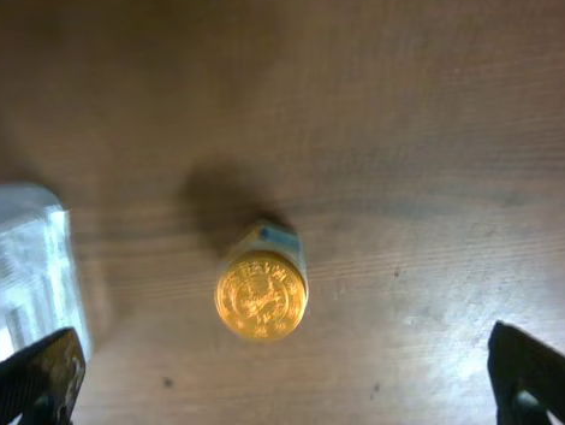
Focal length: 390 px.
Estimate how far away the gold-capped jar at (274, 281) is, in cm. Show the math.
Physical size ~ 3.7 cm
Opposite edges: (219, 281), (305, 281)
Apparent size = 305 - 219 = 86 px
Depth = focal length * physical size / apparent size = 390 * 3.7 / 86 = 16.8 cm
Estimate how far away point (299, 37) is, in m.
0.193
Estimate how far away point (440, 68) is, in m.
0.191
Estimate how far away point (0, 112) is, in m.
0.212
